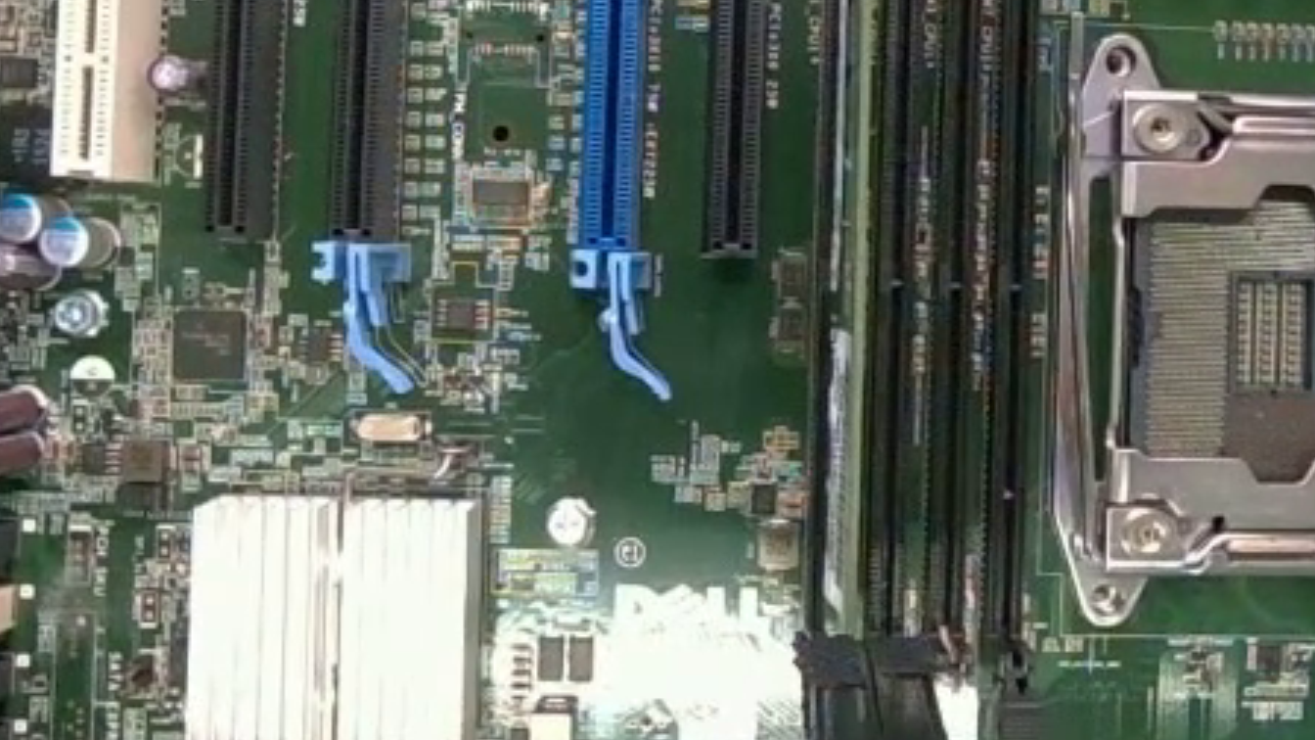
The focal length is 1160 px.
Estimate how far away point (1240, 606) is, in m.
0.204
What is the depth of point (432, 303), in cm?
19.7
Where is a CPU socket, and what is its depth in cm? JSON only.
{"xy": [1278, 406], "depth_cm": 20.3}
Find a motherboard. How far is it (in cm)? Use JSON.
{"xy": [667, 104], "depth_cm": 20.0}
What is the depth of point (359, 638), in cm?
18.6
